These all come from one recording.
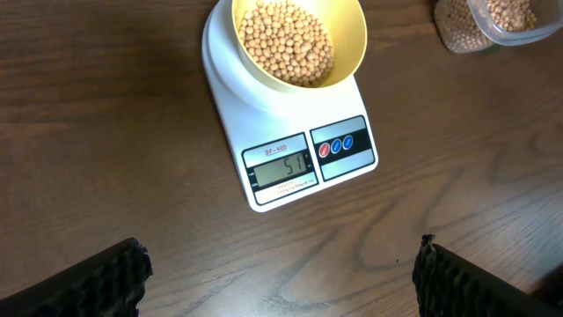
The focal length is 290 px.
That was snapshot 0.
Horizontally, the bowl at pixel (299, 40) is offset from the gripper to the right.
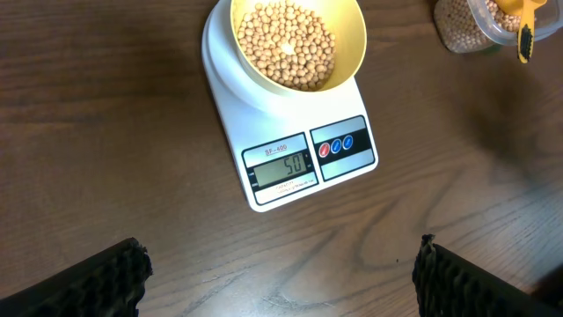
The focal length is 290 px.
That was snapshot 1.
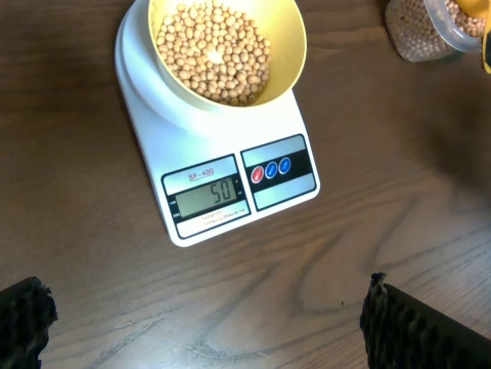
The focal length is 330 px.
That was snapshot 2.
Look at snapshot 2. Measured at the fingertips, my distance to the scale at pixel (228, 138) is 204 mm.
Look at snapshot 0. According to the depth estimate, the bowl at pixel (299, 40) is 267 mm from the camera.
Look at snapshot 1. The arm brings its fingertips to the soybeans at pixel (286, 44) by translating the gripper 2 mm right, 51 mm up and 210 mm forward.
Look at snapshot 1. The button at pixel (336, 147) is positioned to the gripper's right.
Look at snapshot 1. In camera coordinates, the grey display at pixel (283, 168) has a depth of 279 mm.
